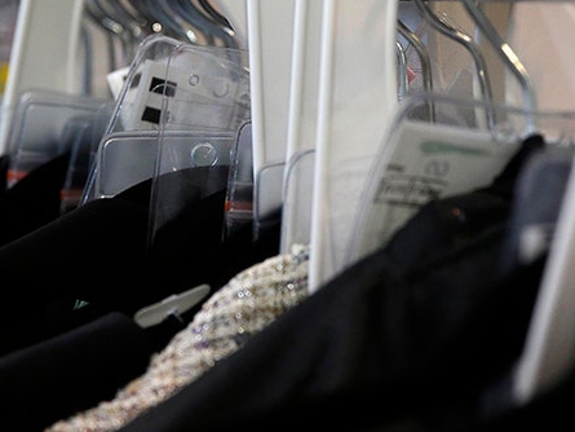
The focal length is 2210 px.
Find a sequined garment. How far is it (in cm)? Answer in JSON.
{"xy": [206, 338], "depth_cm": 81.3}
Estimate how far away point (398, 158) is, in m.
0.794
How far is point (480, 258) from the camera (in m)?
0.761
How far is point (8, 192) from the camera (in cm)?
99.0
